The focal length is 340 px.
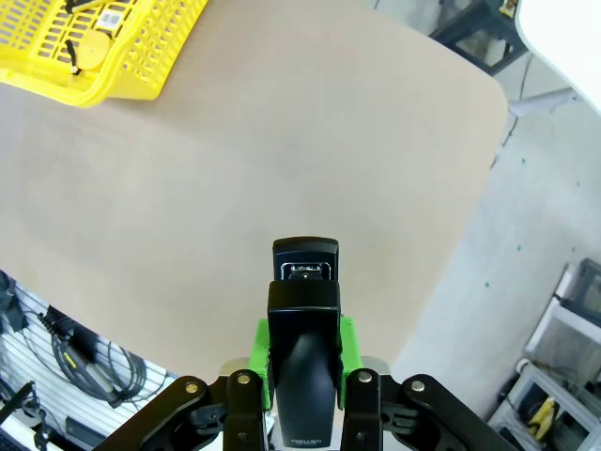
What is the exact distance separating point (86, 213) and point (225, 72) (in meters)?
0.28

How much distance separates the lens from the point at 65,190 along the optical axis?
0.42 metres

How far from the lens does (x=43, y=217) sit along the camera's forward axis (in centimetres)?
42.1

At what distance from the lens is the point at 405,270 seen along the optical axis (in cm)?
45.0

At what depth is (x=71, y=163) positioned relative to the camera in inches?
16.13

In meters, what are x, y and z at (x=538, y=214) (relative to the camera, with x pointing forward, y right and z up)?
(1.369, 1.150, 0.098)

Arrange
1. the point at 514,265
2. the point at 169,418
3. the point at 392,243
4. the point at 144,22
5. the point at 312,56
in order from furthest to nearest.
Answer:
1. the point at 514,265
2. the point at 392,243
3. the point at 312,56
4. the point at 144,22
5. the point at 169,418

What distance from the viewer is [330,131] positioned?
415mm

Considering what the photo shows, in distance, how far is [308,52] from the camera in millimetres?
395

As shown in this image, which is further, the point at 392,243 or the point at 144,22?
the point at 392,243

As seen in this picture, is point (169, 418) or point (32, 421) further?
point (32, 421)

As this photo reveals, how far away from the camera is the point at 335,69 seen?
15.78 inches

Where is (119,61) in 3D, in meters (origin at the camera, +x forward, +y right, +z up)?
(0.220, -0.143, 0.137)

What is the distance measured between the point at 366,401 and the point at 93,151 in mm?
474

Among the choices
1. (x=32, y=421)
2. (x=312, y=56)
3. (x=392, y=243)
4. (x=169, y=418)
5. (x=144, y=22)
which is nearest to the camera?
(x=169, y=418)

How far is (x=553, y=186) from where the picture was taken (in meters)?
1.35

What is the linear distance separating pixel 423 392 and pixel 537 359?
6.612 feet

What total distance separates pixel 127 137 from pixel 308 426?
422 millimetres

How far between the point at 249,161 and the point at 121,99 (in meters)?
0.20

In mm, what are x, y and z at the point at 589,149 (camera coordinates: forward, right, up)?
(1314, 1550, 457)

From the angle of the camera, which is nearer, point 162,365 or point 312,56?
point 312,56

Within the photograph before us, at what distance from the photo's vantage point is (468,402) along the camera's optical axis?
5.050ft

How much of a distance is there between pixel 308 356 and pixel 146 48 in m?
0.32
